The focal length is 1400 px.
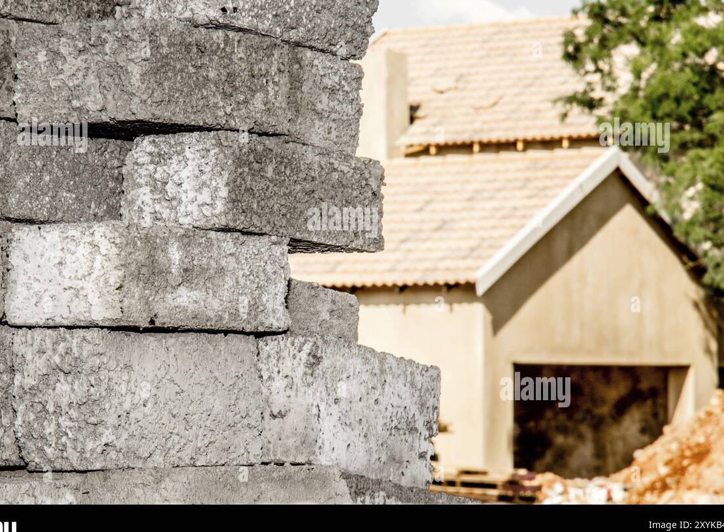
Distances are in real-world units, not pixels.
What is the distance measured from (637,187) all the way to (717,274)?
1.84 m

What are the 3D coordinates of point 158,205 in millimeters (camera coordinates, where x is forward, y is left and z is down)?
(5456, 797, -238)

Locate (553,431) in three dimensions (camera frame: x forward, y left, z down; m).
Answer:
(22.53, -3.07, 2.66)

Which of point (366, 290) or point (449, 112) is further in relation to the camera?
point (449, 112)

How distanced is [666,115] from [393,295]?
4.84 meters

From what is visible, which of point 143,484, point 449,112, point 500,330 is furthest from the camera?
point 449,112

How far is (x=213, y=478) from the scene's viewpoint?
17.5ft

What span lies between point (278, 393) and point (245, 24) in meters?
1.48

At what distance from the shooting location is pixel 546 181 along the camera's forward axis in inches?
811

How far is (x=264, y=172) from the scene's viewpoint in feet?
18.1

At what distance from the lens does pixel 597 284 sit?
20.8 metres

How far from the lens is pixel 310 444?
5721 mm

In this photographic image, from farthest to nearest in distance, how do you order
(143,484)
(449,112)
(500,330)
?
(449,112)
(500,330)
(143,484)

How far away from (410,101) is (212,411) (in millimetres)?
19793

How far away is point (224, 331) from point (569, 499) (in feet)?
44.3

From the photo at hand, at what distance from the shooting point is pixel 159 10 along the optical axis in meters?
5.42

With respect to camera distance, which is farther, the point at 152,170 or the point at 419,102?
the point at 419,102

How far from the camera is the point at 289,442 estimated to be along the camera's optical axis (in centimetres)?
566

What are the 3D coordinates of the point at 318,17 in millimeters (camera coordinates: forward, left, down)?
(5874, 183, -1047)

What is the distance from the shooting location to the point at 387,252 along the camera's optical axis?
20.0 m

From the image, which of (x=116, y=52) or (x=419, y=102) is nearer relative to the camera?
(x=116, y=52)

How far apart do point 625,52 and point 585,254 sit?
562cm

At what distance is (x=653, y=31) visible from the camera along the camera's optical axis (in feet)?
68.4
